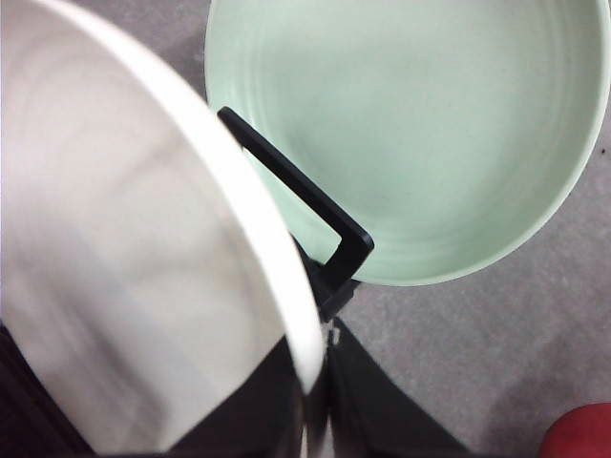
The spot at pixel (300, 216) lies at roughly 0.27 m from the camera.
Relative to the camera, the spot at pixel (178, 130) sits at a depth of 0.13 m.
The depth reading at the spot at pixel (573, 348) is 0.28 m.
